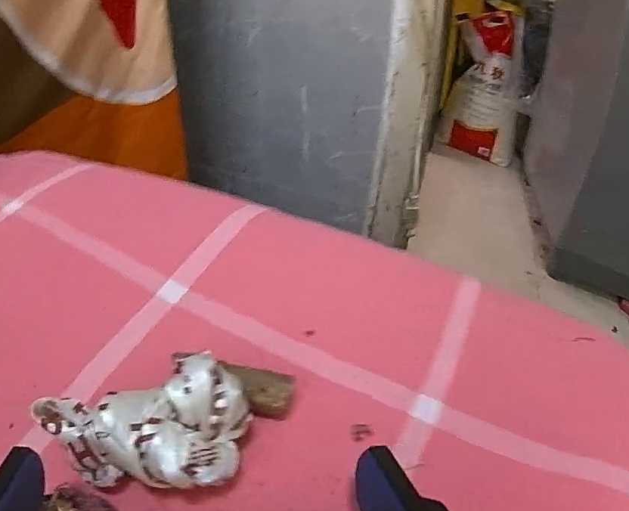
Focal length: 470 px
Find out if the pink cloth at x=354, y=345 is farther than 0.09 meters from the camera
yes
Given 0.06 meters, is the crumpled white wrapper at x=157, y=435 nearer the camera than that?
no
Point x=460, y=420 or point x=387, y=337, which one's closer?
point x=460, y=420
